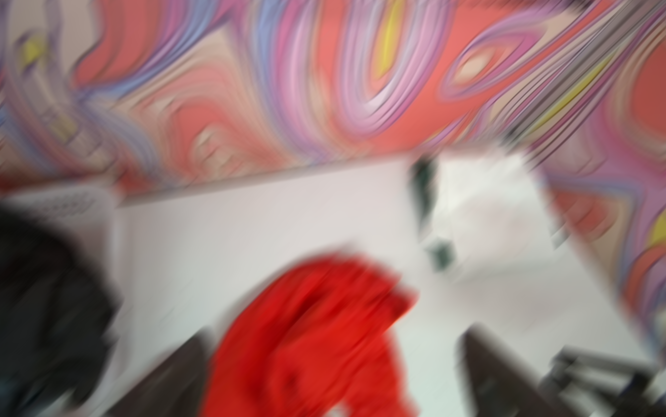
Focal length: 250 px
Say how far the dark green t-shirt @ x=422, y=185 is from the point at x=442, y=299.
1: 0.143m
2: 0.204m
2
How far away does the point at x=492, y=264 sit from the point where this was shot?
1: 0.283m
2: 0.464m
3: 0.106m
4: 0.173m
2
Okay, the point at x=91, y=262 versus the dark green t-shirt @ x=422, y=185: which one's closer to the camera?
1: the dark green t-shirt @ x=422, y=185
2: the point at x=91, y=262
2
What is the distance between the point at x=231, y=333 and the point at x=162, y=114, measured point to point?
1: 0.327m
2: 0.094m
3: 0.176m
1
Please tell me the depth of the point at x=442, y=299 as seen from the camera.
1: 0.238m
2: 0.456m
2
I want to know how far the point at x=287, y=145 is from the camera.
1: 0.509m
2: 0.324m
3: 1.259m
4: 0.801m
1
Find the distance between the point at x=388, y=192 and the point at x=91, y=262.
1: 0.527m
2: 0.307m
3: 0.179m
1
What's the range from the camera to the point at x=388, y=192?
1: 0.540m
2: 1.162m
1
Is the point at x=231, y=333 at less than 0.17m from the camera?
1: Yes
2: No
2
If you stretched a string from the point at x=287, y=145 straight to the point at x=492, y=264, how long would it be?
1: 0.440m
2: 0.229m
1
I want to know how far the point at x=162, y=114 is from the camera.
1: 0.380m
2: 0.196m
1
